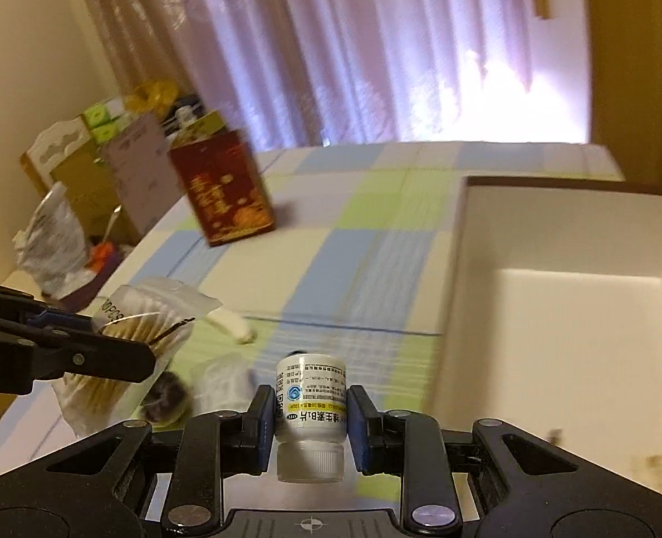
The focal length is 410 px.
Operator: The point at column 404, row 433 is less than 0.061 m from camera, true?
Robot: No
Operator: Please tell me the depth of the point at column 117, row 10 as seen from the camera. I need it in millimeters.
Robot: 1529 mm
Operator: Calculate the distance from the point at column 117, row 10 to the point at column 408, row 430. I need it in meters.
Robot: 2.188 m
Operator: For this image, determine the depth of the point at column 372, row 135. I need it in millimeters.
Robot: 1654 mm
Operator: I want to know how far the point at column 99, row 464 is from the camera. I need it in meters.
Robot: 0.070 m
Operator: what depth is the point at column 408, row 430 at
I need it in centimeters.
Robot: 9.2 cm
